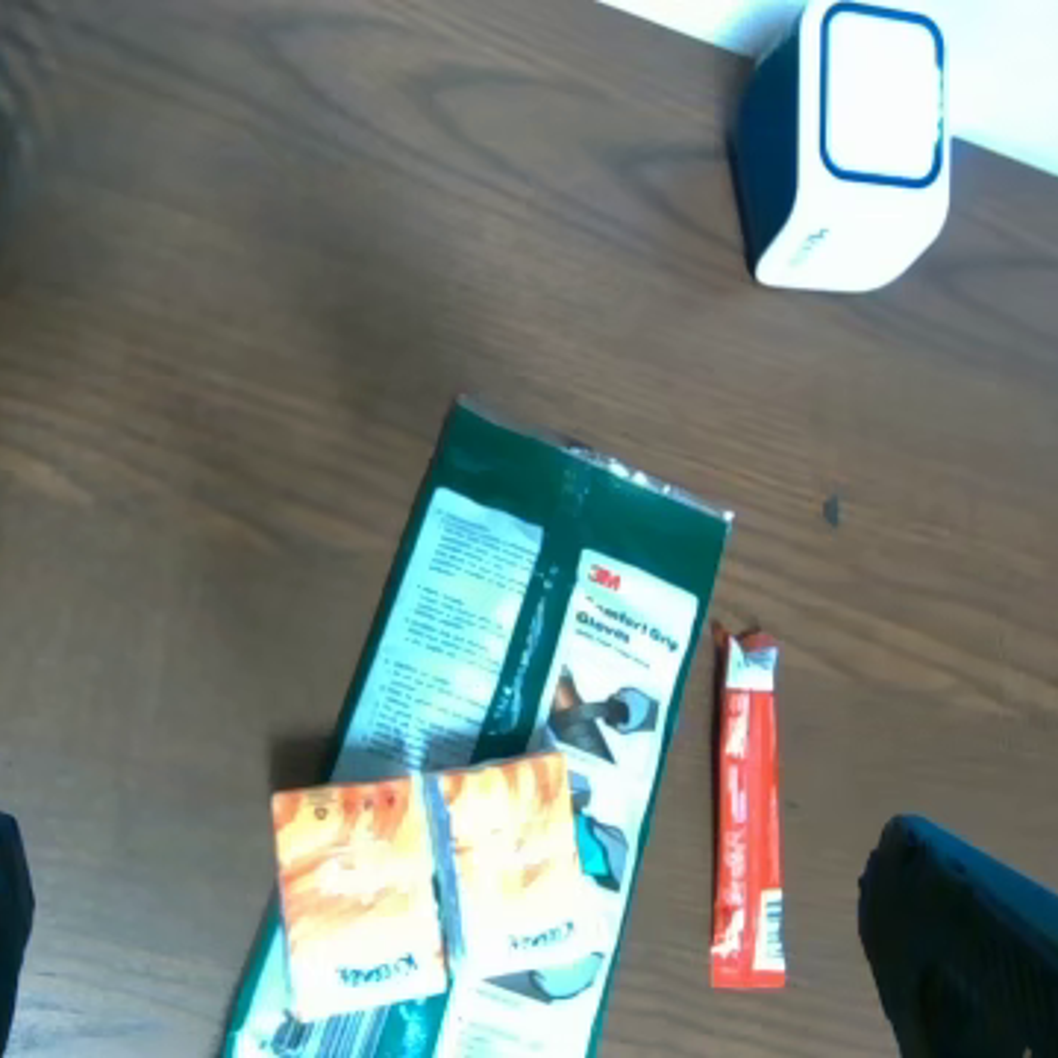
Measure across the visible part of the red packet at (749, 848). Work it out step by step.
Physical span ≈ 14.8 cm
Edges: (749, 633), (749, 985)
Span in the image = 985 - 633 = 352 px
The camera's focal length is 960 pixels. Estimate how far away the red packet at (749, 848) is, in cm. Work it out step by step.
Distance = focal length * physical span / span in the image = 960 * 14.8 / 352 = 40.4 cm
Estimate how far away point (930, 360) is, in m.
0.52
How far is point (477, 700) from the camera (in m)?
0.39
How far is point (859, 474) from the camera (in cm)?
48.7
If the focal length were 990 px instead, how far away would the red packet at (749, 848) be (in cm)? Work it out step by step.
Distance = focal length * physical span / span in the image = 990 * 14.8 / 352 = 41.6 cm
